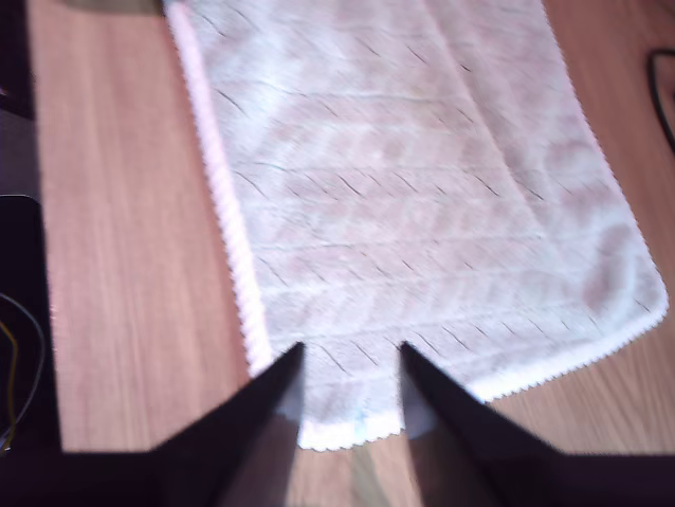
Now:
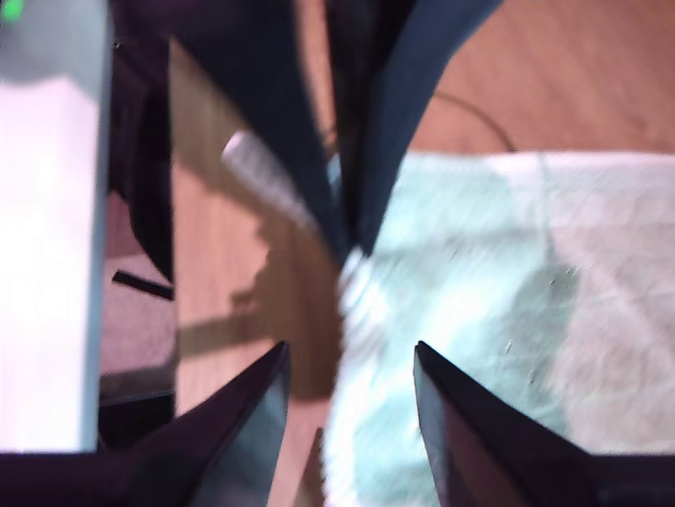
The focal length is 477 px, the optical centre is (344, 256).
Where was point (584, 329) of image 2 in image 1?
[385, 52]
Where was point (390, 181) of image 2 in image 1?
moved
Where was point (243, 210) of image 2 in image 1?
out of view
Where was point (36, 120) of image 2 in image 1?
out of view
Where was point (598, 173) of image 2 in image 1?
out of view
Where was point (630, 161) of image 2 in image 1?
out of view
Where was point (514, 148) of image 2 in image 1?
out of view
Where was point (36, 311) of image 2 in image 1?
out of view
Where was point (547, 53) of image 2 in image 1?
out of view
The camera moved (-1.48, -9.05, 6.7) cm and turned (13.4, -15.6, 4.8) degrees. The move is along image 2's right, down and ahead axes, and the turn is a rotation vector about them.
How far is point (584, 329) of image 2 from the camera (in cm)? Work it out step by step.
Same point in image 1: (385, 52)
Lens distortion: small
Corrected for the turn = (385, 52) rotated by (-13.4, 15.6, -4.8) degrees = (502, 159)
Parallax in y = 159 - 329 = -170 px
Pixels from centre = 159 - 256 = -97 px
Depth = (focal length * move down - pixels from centre * move ahead) / parallax = (477 * (-9.05) - (-97) * 6.7) / (-170) = (-4316.85 - (-649.9)) / (-170) = -3666.95 / (-170) = 21.6 cm
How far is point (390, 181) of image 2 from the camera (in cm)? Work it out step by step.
Same point in image 1: it moved, so can't triangulate
Depth ~ 11.9 cm
